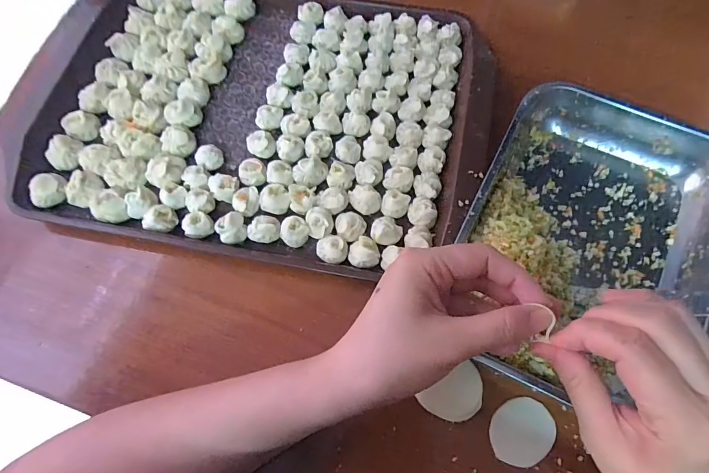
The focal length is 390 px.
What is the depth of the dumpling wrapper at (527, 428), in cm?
28.7
